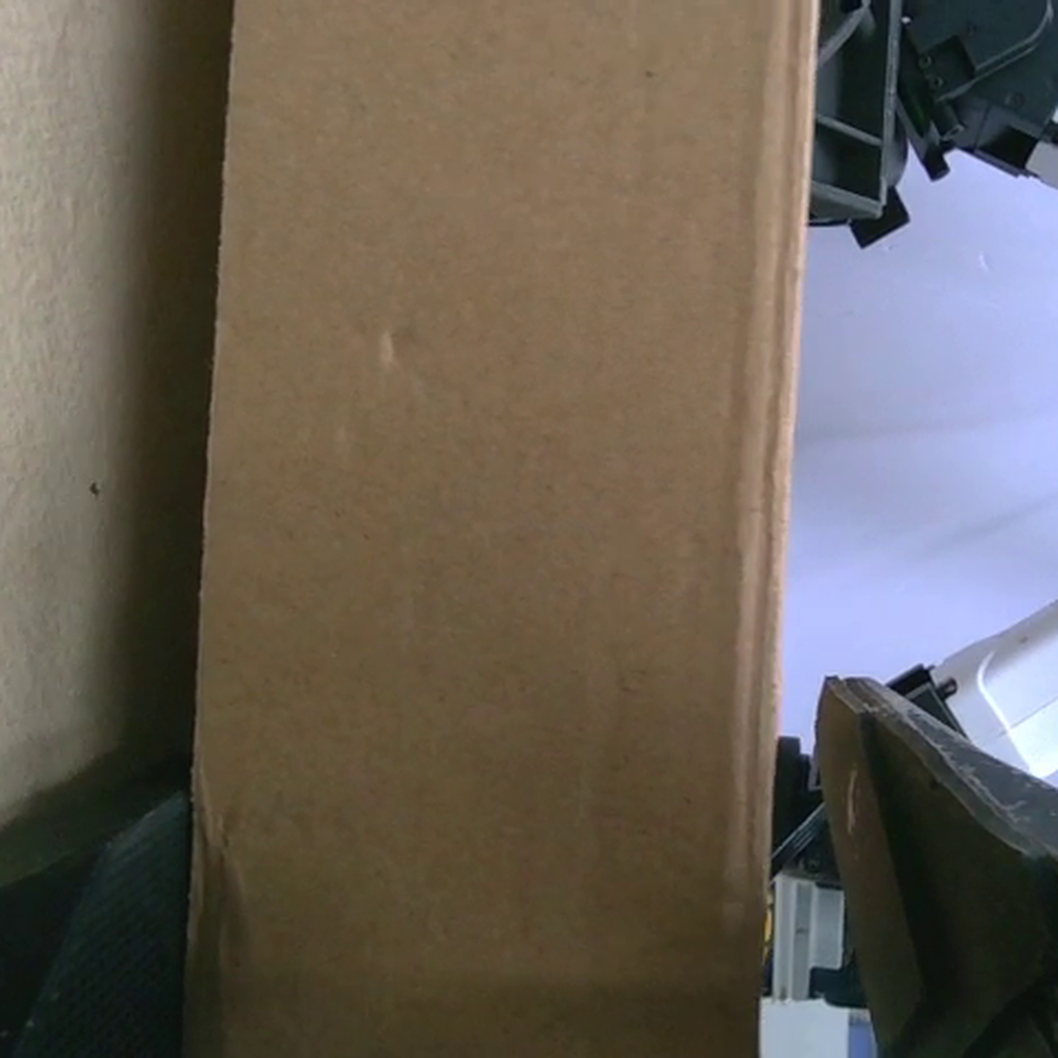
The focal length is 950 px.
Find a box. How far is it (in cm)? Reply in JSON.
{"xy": [516, 219], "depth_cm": 9.5}
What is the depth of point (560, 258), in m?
0.10
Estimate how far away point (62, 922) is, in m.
0.08
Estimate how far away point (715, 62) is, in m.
0.09
